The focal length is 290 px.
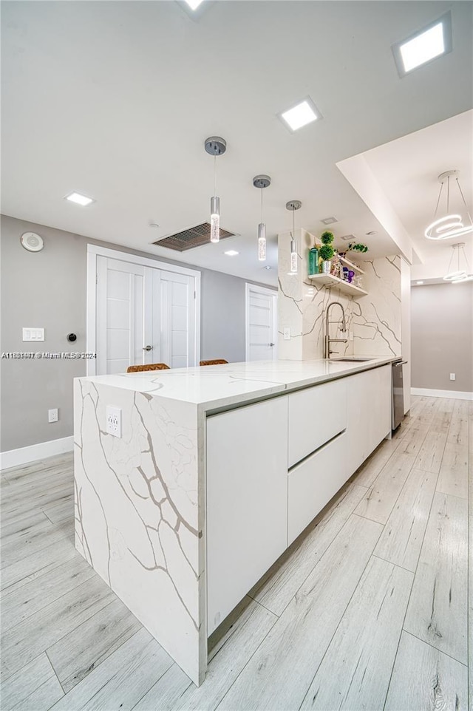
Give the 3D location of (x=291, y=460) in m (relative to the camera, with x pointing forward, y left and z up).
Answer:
(1.38, -0.26, -0.50)

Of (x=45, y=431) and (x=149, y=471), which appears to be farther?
(x=45, y=431)

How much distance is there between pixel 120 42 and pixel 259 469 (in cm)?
174

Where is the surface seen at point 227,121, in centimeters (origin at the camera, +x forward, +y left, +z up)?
(151, 5, 121)

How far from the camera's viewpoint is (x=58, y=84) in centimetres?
130

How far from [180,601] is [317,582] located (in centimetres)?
69

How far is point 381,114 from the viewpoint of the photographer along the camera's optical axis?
1.44 metres

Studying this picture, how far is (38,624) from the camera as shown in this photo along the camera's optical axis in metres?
1.14

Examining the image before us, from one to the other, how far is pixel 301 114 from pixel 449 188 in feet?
7.40

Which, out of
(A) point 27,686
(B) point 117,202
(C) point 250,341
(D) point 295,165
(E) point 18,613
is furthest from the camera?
(C) point 250,341

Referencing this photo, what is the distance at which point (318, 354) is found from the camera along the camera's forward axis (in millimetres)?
3291

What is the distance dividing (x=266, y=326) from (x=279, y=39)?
4.81m

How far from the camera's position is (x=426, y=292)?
19.4 feet

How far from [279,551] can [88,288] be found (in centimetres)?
304

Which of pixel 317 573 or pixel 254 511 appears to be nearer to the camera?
pixel 254 511

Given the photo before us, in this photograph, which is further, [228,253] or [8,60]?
[228,253]

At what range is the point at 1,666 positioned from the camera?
0.99 meters

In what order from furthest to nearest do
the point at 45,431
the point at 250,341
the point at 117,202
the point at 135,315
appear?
the point at 250,341 → the point at 135,315 → the point at 45,431 → the point at 117,202

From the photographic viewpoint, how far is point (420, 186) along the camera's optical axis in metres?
2.82

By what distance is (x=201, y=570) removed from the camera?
909mm

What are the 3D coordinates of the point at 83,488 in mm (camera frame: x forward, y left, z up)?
(1408, 734, -642)

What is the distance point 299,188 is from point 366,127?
0.65m

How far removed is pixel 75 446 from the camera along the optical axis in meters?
1.46
